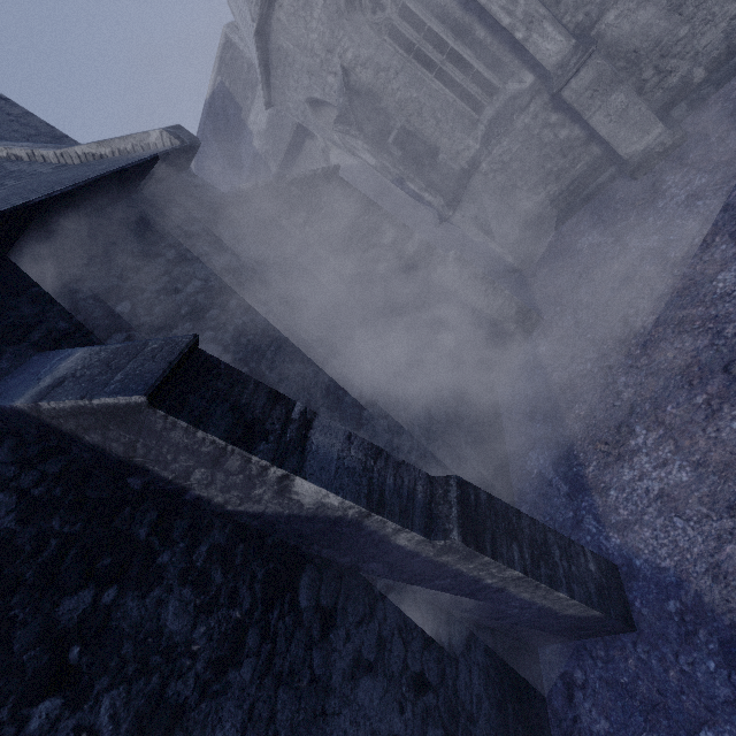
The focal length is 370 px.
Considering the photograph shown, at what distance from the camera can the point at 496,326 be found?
23.7 ft

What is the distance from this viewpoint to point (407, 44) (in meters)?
7.55

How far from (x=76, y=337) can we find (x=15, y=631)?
238cm

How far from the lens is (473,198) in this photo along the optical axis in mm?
8523

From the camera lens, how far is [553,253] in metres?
8.20

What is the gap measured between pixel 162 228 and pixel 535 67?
24.6ft

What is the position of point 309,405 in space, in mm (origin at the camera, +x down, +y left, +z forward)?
(465, 722, 4574)

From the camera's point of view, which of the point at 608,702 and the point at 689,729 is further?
the point at 608,702

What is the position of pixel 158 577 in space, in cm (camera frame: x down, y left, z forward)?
(158, 158, 277)

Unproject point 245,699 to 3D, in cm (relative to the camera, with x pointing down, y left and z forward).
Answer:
(237, 87, 263)

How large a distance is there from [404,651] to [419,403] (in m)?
3.20

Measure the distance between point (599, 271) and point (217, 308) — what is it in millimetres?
6417

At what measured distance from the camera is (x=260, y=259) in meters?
5.82

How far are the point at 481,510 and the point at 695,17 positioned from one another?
8778 mm

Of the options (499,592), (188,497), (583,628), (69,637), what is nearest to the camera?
(69,637)

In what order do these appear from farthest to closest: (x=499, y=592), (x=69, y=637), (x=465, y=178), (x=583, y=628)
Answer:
(x=465, y=178) > (x=583, y=628) > (x=499, y=592) > (x=69, y=637)

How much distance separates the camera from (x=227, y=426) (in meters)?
2.62

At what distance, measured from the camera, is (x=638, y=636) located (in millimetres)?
3496

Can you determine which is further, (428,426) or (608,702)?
(428,426)

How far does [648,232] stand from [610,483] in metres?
4.28

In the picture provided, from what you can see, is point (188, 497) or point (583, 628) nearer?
point (188, 497)

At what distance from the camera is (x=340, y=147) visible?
34.1 ft

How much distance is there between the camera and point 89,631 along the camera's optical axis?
2416 millimetres
